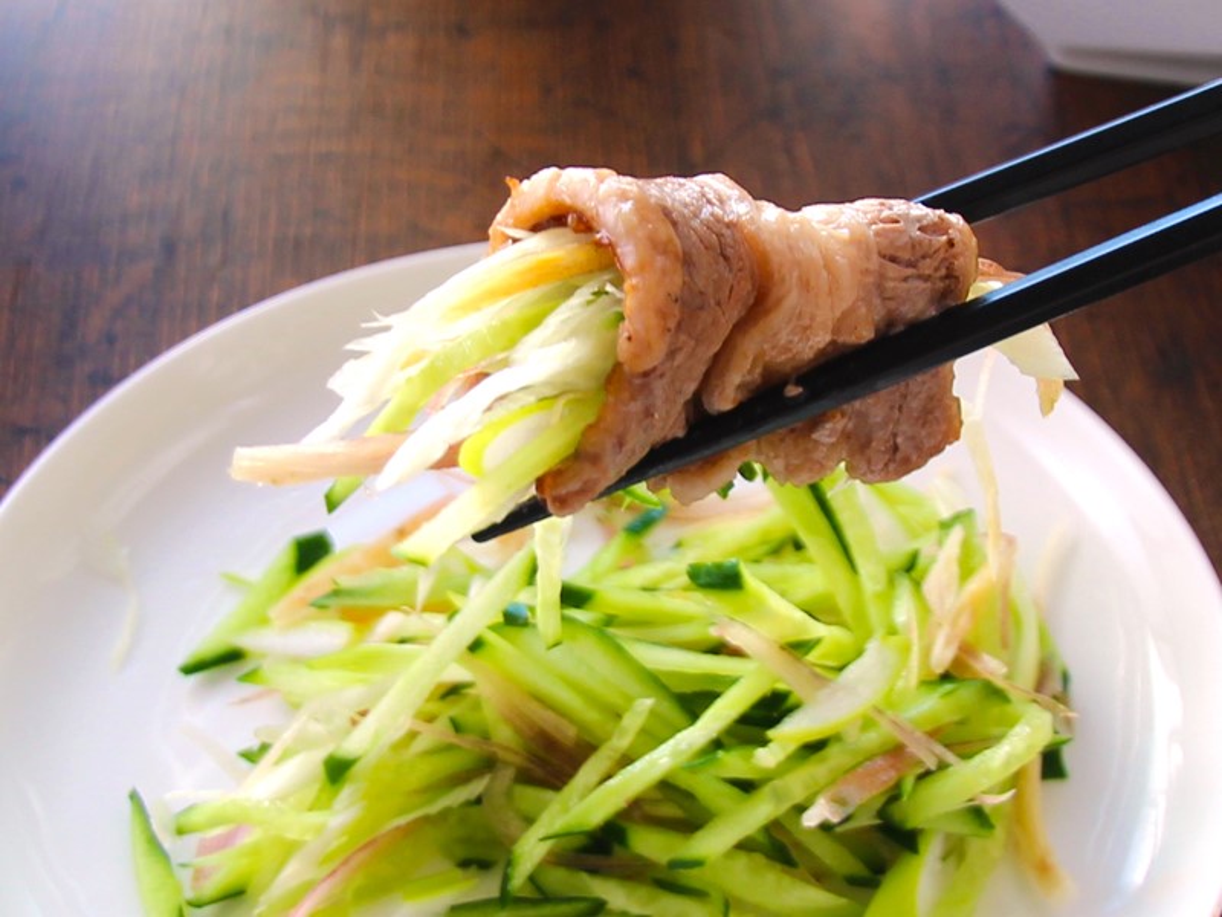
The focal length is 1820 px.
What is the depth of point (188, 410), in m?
0.31
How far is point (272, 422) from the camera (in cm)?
31.8
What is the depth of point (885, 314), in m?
0.21
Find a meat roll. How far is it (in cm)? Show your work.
Position in the image: (752, 320)
Endpoints: (495, 246), (949, 370)
Apparent size = sqrt((949 - 495)^2 + (370 - 246)^2) = 471 px
Real size ≈ 5.2 cm
Distance from the camera = focal length * real size / apparent size = 1820 * 5.2 / 471 = 20.1 cm
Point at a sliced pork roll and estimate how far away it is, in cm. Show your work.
Position in the image: (634, 346)
Endpoints: (237, 456), (976, 266)
Apparent size = sqrt((976 - 237)^2 + (456 - 266)^2) = 763 px
Real size ≈ 8.2 cm
Distance from the camera = focal length * real size / apparent size = 1820 * 8.2 / 763 = 19.6 cm
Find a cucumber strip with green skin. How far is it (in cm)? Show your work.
Position in the image: (822, 774)
Endpoints: (672, 865), (981, 685)
Apparent size = sqrt((981 - 672)^2 + (865 - 685)^2) = 358 px
Real size ≈ 5.0 cm
Distance from the camera = focal length * real size / apparent size = 1820 * 5.0 / 358 = 25.4 cm
